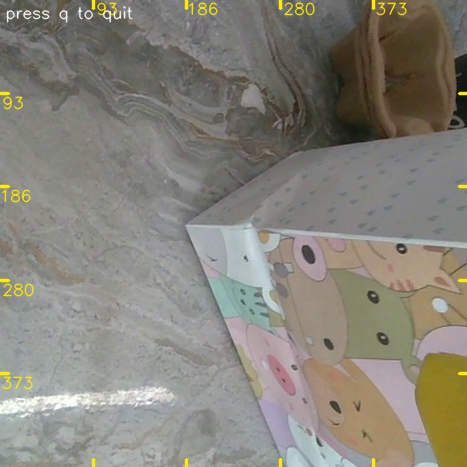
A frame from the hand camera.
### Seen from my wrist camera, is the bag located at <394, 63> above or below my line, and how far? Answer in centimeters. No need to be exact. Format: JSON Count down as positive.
{"down_cm": -3}

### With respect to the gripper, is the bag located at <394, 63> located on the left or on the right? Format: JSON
{"answer": "right"}

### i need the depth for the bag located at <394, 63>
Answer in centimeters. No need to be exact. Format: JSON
{"answer_cm": 35}

